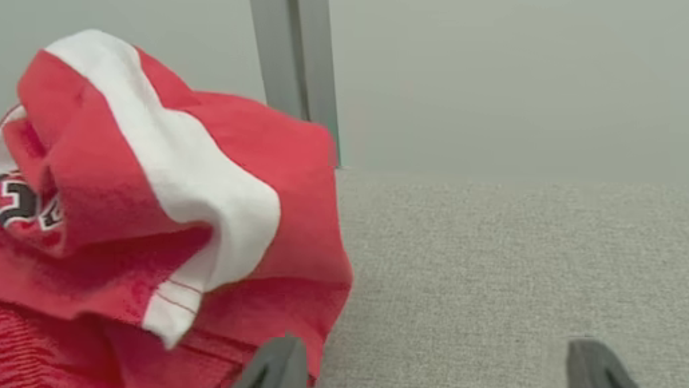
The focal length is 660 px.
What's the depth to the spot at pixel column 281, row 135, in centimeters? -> Roughly 22.7cm
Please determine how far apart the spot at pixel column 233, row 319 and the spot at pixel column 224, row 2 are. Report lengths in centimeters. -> Roughly 56.9cm
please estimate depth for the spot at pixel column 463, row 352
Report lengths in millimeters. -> Roughly 257mm
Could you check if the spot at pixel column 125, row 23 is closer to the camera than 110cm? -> Yes
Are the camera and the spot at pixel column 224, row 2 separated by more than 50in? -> No
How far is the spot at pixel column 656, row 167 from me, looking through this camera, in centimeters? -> Roughly 69.9cm
